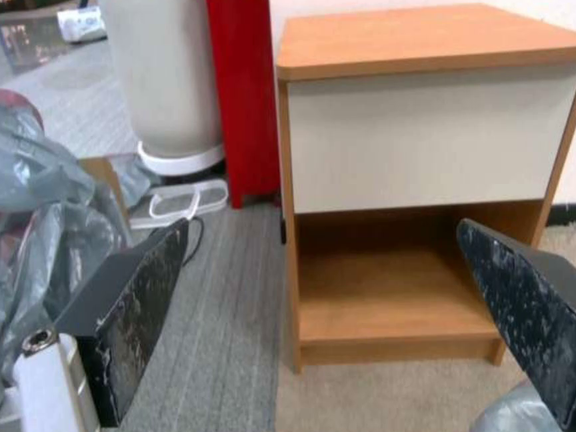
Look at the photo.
> How far from pixel <453, 177> is pixel <77, 15>? [millimetres] Answer in JSON.
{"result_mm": 4034}
> Pixel <339, 7> to pixel <385, 89>, how far? [millimetres] Answer in JSON.
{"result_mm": 342}
> Pixel <339, 7> or pixel <385, 89>, which one's closer? Answer in JSON.
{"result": "pixel <385, 89>"}
> Hey, which is nearer the camera, pixel <513, 45> or pixel <72, 40>? Answer in JSON.
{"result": "pixel <513, 45>"}
> Let me know the depth of pixel <49, 34>. [millimetres] Answer in JSON.
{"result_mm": 3819}
> What depth would a depth sensor at the camera report for pixel <77, 15>? [millimetres] Answer in JSON.
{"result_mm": 3342}
